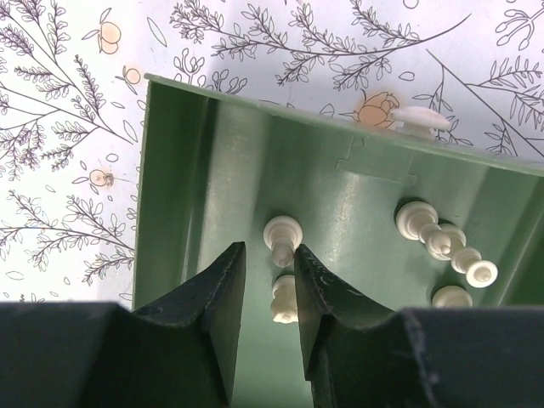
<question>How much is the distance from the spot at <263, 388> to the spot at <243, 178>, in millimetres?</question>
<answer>133 mm</answer>
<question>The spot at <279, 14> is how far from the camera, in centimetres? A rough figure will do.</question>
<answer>15 cm</answer>
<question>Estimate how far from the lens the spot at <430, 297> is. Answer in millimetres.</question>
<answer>182 mm</answer>
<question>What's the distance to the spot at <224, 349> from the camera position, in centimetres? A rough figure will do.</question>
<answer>8 cm</answer>
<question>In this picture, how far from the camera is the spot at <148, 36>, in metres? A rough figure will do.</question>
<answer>0.15 m</answer>
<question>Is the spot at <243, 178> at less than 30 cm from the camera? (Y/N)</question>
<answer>Y</answer>
